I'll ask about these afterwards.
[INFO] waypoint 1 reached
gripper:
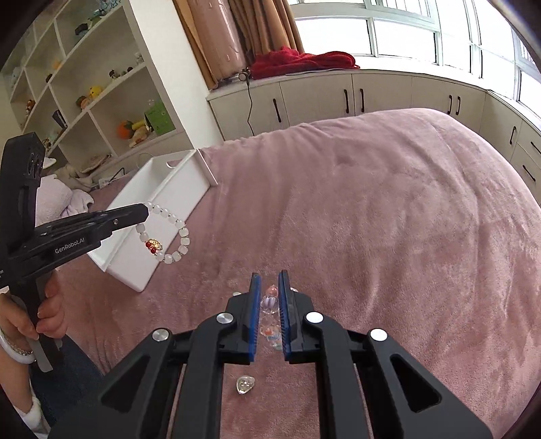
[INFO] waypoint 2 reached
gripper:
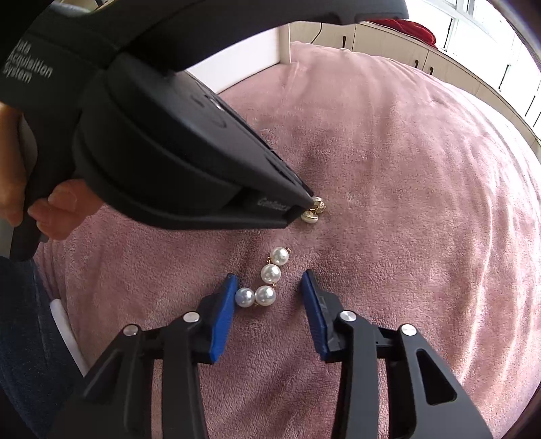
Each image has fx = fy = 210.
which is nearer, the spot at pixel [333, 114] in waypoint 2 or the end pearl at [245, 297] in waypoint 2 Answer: end pearl at [245, 297] in waypoint 2
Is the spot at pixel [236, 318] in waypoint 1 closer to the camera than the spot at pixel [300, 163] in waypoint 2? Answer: Yep
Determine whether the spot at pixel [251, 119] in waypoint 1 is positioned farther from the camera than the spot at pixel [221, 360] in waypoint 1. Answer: Yep
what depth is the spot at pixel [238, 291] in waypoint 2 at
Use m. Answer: 0.109
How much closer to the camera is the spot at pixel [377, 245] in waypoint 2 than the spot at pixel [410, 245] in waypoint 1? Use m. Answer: 0.111
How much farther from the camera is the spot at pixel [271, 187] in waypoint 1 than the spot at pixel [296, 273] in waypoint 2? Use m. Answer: 0.259
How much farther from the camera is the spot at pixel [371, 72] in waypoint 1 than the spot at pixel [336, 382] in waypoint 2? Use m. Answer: 0.619
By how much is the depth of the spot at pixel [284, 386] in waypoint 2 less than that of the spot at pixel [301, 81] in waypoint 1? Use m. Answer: 0.702
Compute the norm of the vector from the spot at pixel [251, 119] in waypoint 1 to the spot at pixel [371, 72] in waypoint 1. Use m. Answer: 0.654
